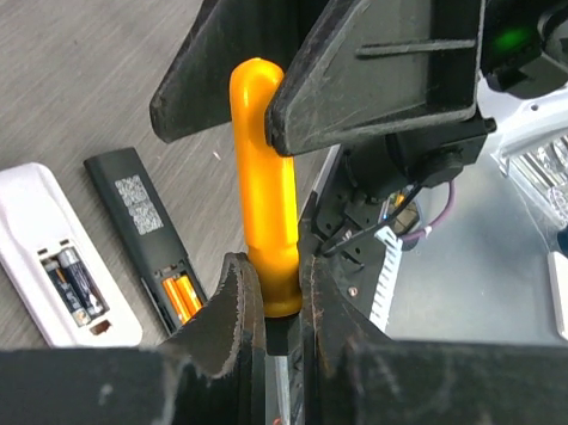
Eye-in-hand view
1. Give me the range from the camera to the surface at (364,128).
0.14 metres
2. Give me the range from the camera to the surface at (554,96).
0.38 metres
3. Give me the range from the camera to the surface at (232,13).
0.16 metres
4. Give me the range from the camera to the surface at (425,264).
0.53 metres
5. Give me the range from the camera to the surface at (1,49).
0.32 metres
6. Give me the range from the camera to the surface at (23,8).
0.34 metres
